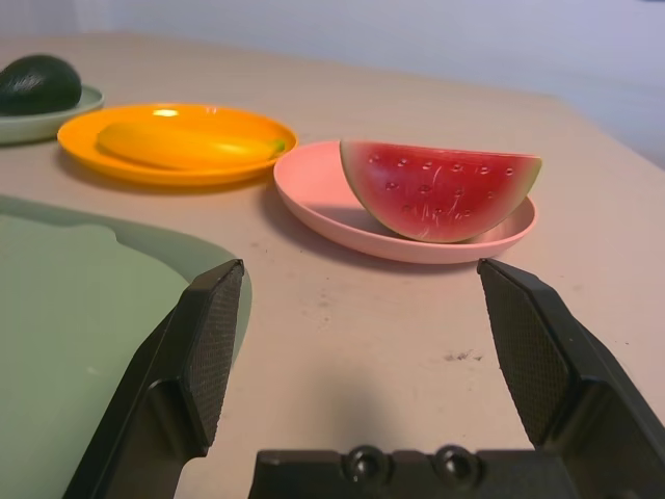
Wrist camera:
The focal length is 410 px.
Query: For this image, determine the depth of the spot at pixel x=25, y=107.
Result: 13.5 in
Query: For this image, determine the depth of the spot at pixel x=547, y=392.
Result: 3.4 in
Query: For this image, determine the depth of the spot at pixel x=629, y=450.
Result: 2.7 in
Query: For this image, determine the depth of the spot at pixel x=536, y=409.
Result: 3.5 in
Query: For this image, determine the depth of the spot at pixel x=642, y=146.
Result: 30.6 in
